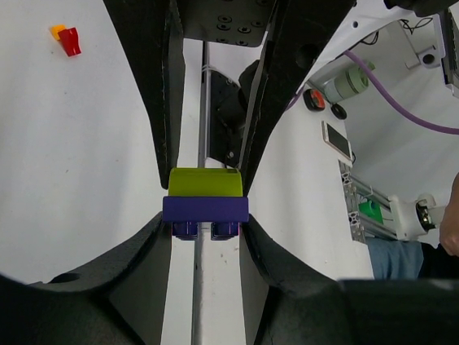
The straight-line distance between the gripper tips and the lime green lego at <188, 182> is twenty-six millimetres.
